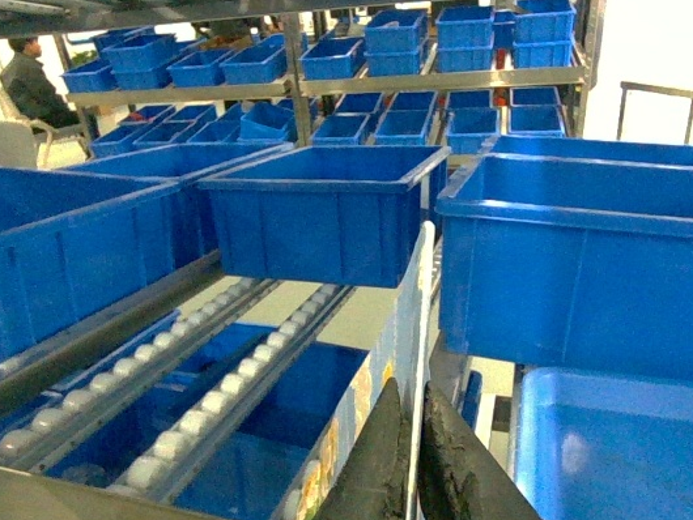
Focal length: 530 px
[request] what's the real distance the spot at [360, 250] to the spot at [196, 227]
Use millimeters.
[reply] about 293 millimeters
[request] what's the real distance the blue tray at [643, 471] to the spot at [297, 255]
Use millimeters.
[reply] about 540 millimeters
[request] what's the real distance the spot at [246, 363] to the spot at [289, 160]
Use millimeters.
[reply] about 568 millimeters
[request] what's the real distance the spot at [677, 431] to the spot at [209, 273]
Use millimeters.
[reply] about 687 millimeters
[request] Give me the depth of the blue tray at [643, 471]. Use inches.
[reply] about 15.9 inches
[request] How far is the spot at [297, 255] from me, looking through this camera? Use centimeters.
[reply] about 80.9 centimeters
